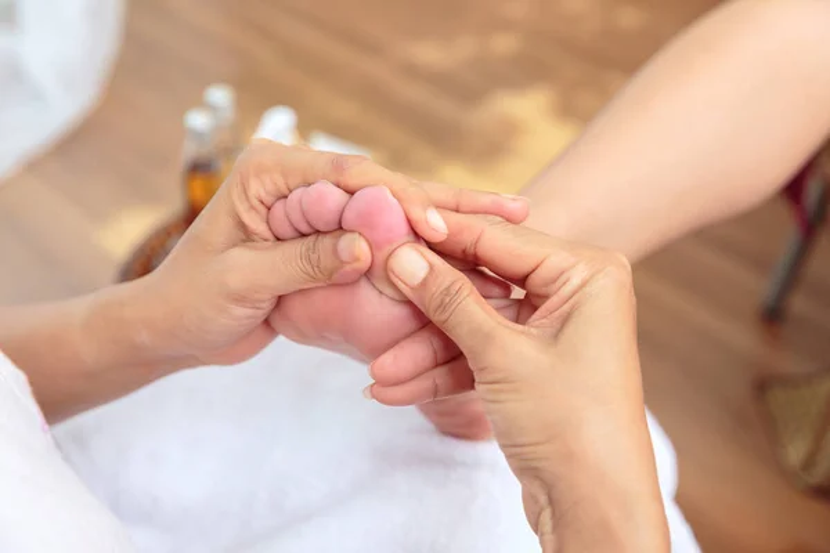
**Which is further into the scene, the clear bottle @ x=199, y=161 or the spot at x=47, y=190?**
the spot at x=47, y=190

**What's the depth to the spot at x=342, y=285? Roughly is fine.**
approx. 616 mm

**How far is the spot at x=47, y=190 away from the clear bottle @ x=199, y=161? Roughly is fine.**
approx. 316 mm

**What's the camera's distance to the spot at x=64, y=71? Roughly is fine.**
approx. 1251 mm

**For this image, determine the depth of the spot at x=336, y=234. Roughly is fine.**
approx. 600 mm

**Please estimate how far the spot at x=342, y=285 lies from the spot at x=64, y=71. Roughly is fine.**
approx. 733 mm

